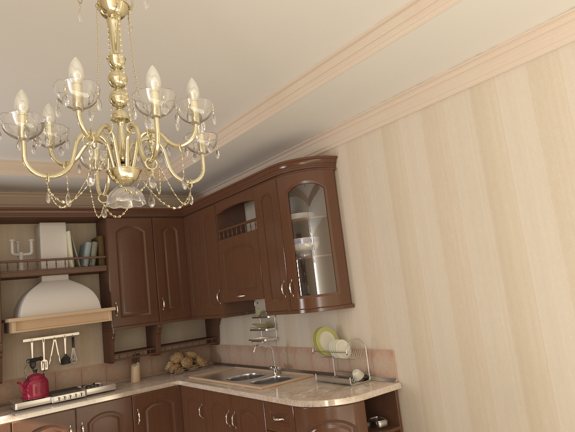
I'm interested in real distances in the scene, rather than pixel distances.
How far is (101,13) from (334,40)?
1.31 m

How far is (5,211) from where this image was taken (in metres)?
3.77

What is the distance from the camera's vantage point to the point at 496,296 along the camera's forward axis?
2.48 m

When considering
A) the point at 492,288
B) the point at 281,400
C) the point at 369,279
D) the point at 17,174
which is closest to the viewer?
the point at 492,288

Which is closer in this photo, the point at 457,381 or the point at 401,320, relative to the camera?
the point at 457,381

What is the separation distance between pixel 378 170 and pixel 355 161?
0.21 m

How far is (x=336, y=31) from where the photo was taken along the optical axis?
2.31 meters

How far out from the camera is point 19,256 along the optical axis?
3905mm

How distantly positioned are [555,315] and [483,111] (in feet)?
3.43

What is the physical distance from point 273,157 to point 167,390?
203 cm

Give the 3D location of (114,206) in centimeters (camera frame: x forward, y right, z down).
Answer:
(131, -46, -2)

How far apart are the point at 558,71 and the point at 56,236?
3707mm

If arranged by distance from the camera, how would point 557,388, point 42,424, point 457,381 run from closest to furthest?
point 557,388
point 457,381
point 42,424

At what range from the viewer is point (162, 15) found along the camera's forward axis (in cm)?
202

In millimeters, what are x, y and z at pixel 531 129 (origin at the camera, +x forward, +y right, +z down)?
(2338, 1146, -405)

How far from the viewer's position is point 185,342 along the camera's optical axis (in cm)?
452

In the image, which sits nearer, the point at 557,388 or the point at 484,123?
the point at 557,388

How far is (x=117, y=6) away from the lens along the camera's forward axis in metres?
1.33

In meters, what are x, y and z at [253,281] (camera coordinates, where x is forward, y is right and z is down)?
(3.70, -0.25, 0.49)

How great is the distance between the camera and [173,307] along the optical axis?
4.44 metres

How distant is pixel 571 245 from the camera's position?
220cm

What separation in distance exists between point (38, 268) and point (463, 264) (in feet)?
10.8
